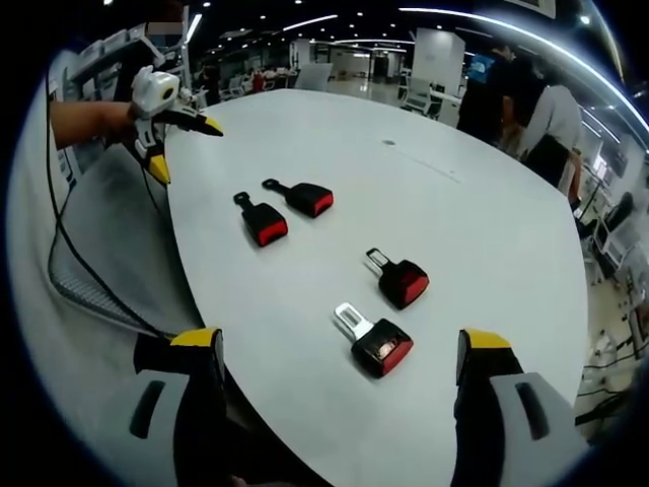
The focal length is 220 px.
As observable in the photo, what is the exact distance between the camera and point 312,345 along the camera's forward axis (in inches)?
8.47

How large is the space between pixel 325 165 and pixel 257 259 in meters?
0.315

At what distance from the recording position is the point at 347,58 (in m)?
3.954

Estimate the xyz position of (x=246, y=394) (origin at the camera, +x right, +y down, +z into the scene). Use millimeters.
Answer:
(-86, 154, 169)

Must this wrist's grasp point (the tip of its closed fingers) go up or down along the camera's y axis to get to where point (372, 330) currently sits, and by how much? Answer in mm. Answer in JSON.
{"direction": "down", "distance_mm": 28}

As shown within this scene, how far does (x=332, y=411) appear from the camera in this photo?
0.164 m

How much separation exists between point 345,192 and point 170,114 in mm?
367

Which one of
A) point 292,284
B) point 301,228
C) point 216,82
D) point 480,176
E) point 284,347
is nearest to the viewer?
point 284,347

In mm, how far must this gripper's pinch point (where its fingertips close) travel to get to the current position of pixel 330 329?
110

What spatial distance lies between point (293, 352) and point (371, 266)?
15.7cm

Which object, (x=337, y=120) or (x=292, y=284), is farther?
(x=337, y=120)

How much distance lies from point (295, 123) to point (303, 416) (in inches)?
35.06

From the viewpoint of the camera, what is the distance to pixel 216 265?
0.282 metres

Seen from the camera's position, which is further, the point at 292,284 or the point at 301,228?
the point at 301,228

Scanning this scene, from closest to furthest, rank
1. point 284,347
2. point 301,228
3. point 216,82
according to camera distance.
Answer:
1. point 284,347
2. point 301,228
3. point 216,82

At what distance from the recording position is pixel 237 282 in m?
0.266

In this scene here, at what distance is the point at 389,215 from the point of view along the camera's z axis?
0.380 m

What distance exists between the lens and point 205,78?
2.645m

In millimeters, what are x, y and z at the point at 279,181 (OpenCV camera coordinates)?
(-111, -136, 446)

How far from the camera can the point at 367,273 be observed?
28.8cm

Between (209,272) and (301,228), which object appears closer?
(209,272)

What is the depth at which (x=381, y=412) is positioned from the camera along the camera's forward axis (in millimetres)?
163

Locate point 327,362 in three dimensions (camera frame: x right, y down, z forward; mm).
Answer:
(-4, 125, 202)

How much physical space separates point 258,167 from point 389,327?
0.462 metres

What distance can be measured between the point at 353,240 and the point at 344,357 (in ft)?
0.583

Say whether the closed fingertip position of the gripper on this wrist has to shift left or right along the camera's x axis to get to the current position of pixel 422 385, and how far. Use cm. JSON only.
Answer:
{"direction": "right", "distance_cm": 9.5}

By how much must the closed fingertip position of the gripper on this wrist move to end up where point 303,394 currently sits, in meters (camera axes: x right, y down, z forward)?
(-0.031, 0.088, 0.051)
